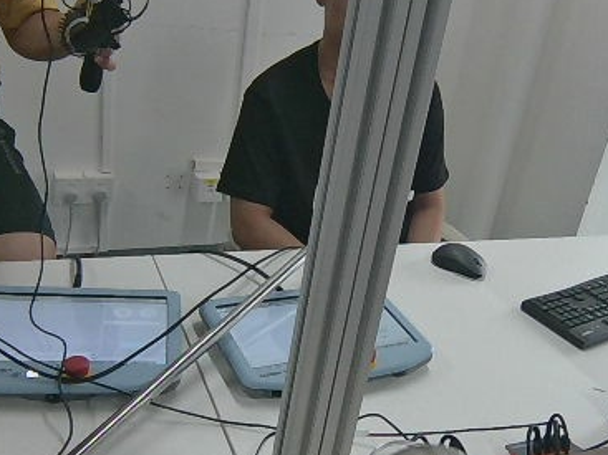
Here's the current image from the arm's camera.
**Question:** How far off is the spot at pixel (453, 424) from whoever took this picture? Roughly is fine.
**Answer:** 101 centimetres

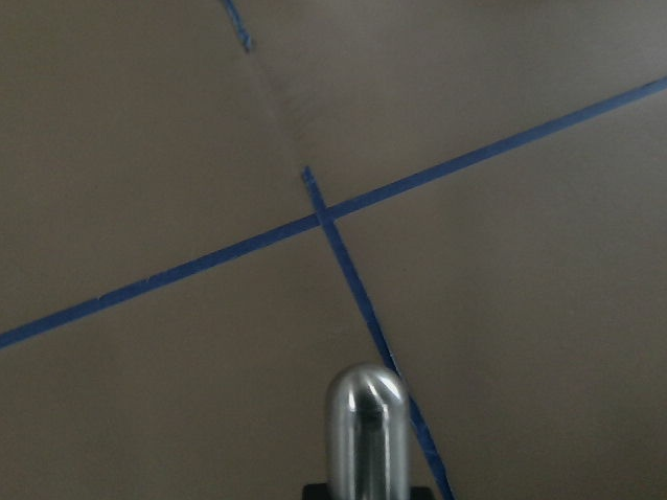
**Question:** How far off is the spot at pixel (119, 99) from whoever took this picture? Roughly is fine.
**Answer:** 34 centimetres

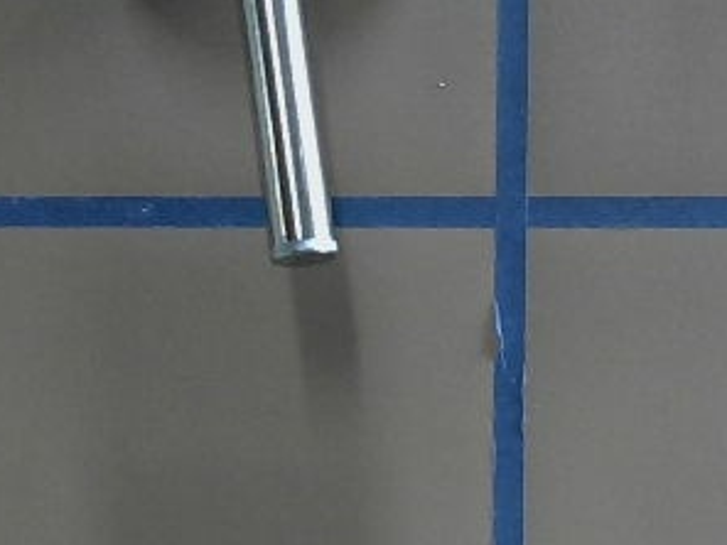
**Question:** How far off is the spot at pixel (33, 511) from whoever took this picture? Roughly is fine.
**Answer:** 38 centimetres

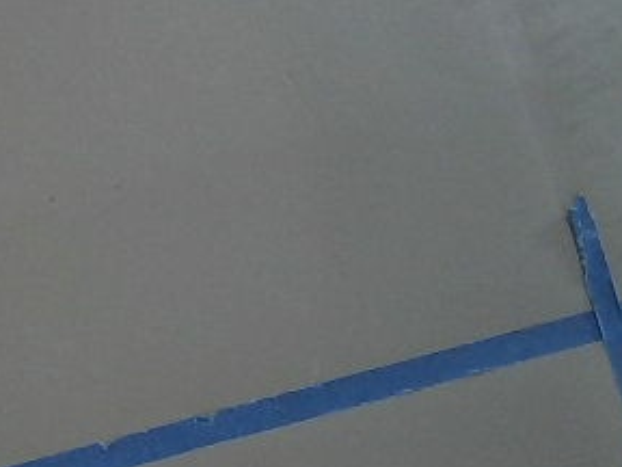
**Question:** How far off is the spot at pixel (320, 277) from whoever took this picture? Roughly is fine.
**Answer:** 32 centimetres

